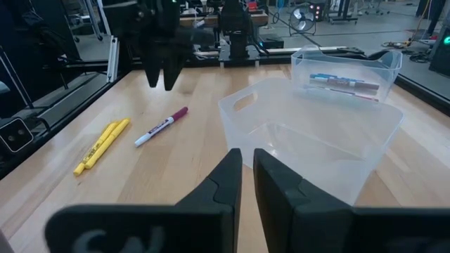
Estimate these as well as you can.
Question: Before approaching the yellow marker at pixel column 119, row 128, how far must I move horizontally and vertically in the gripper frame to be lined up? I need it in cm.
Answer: 20.1 to the left, 9.2 down

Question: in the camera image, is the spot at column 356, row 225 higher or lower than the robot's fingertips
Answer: lower

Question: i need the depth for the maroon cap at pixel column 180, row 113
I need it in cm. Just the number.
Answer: 45.5

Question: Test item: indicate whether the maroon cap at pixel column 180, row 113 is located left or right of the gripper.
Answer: left

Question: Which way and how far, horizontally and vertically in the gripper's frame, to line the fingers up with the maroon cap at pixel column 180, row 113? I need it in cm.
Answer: 10.1 to the left, 8.1 down

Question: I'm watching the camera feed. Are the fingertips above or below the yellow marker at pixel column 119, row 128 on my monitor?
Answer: below

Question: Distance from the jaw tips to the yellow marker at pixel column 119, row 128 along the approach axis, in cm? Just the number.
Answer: 28.4

